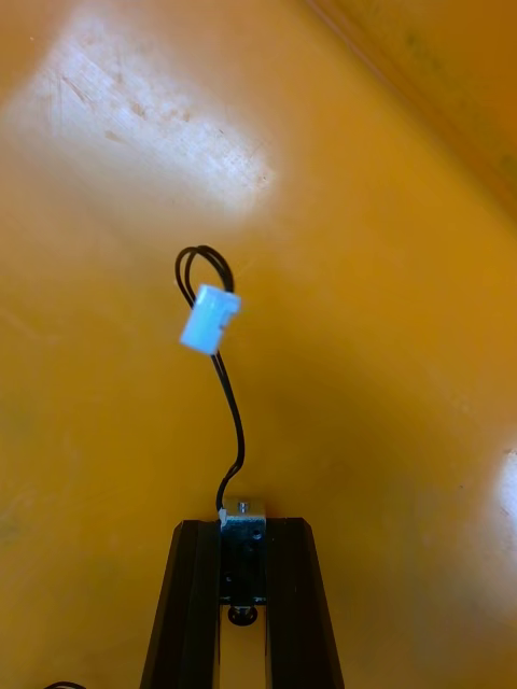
Looking through the camera, the white connector located at column 209, row 320 is about 99 mm away.
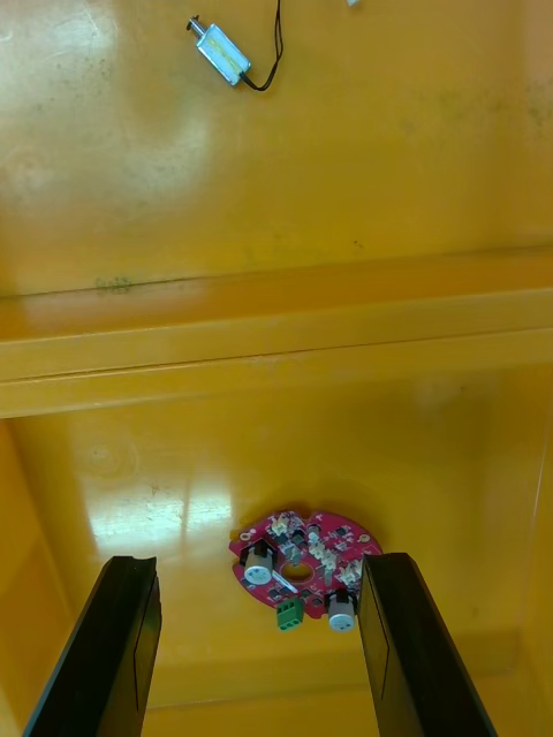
Looking through the camera, the spot at column 17, row 340 is about 162 mm away.
